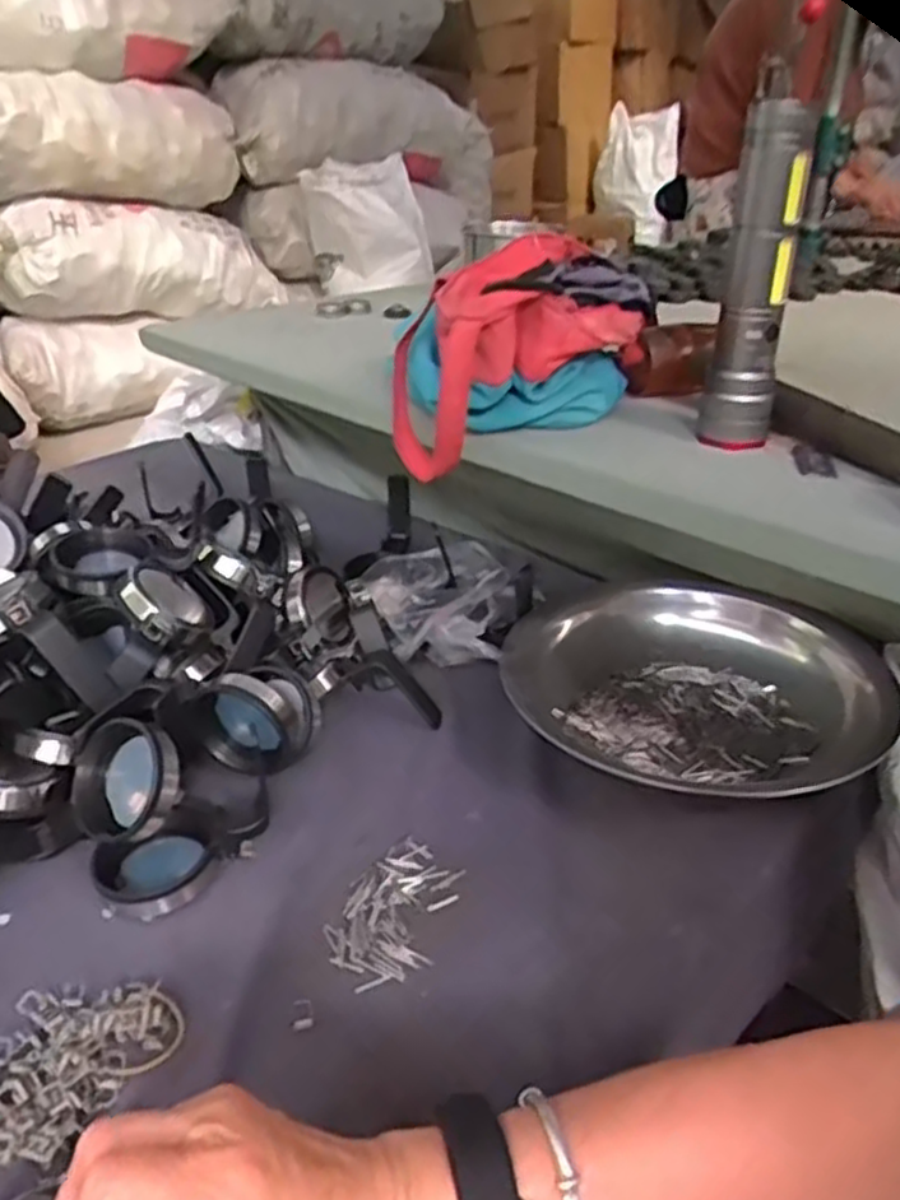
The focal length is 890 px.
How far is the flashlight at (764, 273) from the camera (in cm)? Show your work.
Edges: (787, 99), (728, 449)
True span ≈ 24.4 cm
Span in pixels = √((787 - 728)² + (449 - 99)²) = 355 px
Depth = focal length · true span / span in pixels = 890 · 24.4 / 355 = 61.2 cm
